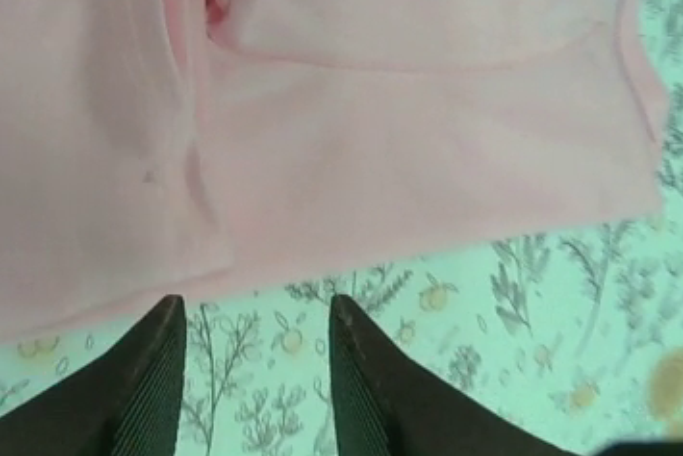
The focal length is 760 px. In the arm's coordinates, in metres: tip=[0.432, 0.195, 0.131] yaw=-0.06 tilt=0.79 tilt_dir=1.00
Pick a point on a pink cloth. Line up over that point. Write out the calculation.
Pink cloth: pixel (37, 37)
Spot straight below the gripper: (106, 208)
Offset right in the image ≈ -0.019 m
Offset up in the image ≈ 0.055 m
Image right, in the arm's axes = (cos(yaw), sin(yaw)) = (cos(-0.06), sin(-0.06)) = (0.998, -0.060)
Image up, in the arm's axes = (-sin(yaw), cos(yaw)) = (0.060, 0.998)
Move = offset right · image right + offset up · image up = -0.019 · (0.998, -0.060) + 0.055 · (0.060, 0.998) = (-0.016, 0.056) m
Target = tip + move = (0.432, 0.195) + (-0.016, 0.056) = (0.416, 0.251) m
Distance to move = √((-0.016)² + 0.056²) = 0.058 m
Lined up before moving (within 0.02 m)? 0.058 ≥ 0.02, so no
